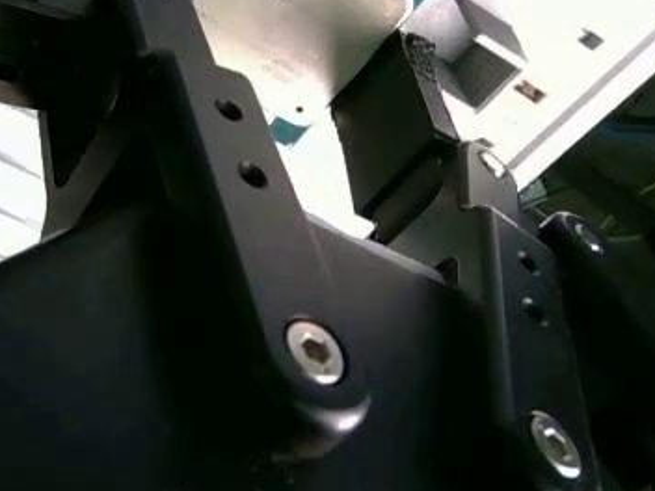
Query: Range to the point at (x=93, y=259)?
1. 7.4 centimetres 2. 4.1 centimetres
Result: 1
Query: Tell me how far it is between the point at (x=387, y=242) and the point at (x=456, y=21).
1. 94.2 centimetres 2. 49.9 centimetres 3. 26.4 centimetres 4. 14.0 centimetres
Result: 3
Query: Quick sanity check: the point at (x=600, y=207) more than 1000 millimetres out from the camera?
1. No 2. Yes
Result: 2
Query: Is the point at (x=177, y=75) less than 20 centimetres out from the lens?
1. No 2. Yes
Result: 2
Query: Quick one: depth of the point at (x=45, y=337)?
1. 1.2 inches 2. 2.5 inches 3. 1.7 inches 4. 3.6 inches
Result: 2
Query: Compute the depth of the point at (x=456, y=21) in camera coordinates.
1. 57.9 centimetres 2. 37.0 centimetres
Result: 2
